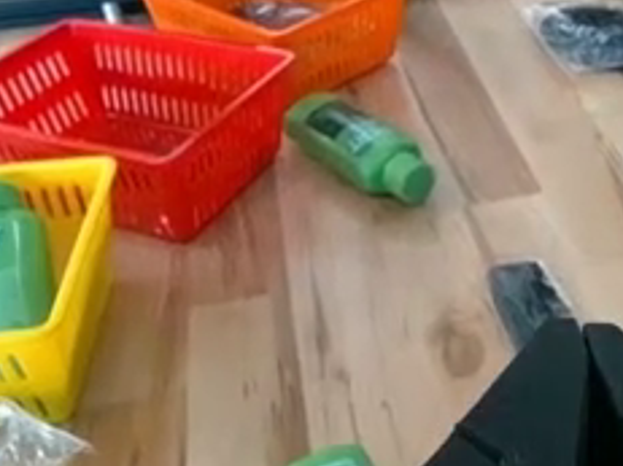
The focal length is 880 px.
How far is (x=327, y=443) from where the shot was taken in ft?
1.078

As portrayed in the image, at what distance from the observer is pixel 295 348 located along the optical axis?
0.371 metres

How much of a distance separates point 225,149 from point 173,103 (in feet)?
0.297

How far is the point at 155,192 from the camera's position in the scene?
421 millimetres

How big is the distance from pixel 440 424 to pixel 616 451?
0.255 m

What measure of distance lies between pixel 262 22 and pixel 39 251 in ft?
0.870

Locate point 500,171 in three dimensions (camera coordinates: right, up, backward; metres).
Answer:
(0.100, 0.033, -0.457)

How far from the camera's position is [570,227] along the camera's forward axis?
410 millimetres

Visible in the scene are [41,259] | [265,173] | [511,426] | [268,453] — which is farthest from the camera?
[265,173]

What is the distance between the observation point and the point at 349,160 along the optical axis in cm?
44.9

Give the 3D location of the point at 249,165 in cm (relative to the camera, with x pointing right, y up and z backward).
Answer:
(-3.0, 3.5, -47.1)

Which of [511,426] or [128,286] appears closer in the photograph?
[511,426]

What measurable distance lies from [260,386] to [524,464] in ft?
0.970

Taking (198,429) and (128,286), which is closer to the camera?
(198,429)

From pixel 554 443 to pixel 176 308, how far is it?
34.2cm

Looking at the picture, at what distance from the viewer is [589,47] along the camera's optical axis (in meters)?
0.552

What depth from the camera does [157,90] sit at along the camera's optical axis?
52.5 cm

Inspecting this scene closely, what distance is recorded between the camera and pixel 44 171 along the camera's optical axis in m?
0.407

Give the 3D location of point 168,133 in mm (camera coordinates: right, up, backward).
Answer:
(-78, 57, -528)

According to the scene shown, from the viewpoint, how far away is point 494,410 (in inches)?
3.06

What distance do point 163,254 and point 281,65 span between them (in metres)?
0.116

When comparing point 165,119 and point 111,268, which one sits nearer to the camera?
point 111,268

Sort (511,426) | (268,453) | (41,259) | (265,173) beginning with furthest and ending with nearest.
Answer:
(265,173)
(41,259)
(268,453)
(511,426)
